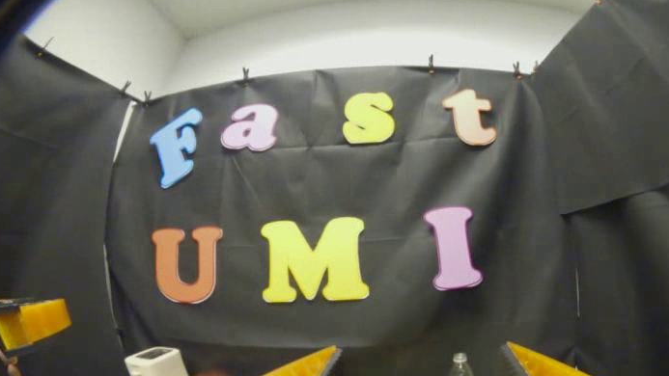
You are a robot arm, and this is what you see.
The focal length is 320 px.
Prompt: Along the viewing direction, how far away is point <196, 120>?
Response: approx. 1.282 m

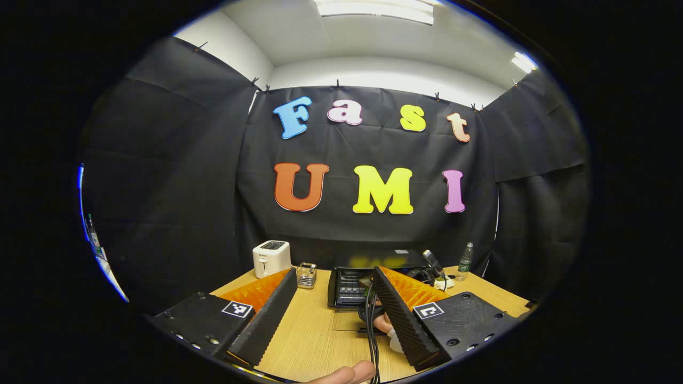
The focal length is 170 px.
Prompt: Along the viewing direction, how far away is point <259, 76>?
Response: approx. 1.196 m

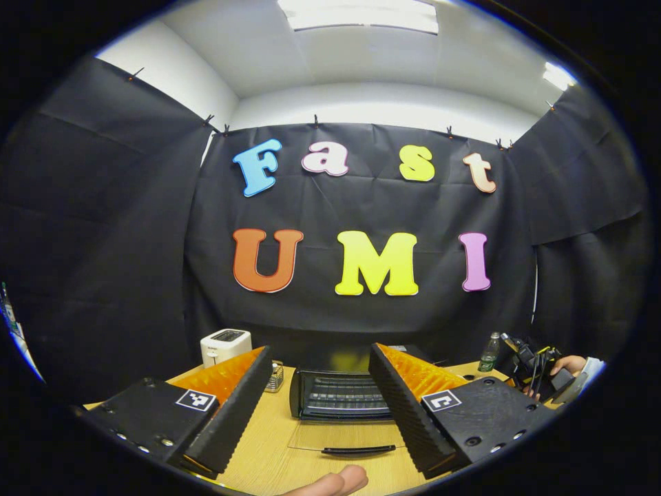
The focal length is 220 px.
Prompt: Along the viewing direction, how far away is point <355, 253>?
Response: approx. 0.816 m

